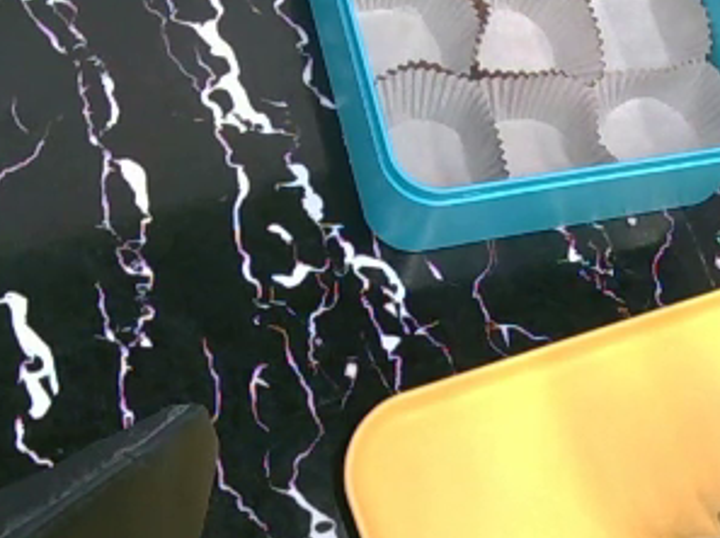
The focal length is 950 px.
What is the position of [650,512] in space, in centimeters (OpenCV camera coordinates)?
(12.6, 10.6, 39.4)

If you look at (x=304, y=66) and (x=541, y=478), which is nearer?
(x=541, y=478)

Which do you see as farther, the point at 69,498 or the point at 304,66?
the point at 304,66

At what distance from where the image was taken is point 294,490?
38.3cm

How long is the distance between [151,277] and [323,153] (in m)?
0.094

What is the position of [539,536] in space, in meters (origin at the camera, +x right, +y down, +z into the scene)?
(0.075, 0.112, 0.384)

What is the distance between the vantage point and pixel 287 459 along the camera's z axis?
0.387 metres

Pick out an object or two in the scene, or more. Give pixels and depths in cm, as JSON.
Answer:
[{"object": "teal tin", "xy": [352, 90], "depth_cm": 40.6}]

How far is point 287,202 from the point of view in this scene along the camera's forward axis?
426 mm

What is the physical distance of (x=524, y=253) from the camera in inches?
17.00

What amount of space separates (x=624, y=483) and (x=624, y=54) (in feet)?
0.713

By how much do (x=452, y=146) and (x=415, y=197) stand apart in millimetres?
70

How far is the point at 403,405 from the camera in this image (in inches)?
15.34

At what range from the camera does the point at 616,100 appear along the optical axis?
1.492 ft

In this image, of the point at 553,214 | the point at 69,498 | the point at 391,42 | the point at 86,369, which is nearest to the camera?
the point at 69,498

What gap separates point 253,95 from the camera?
442 millimetres

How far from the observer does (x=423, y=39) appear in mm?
451

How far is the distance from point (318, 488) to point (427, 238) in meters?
0.115
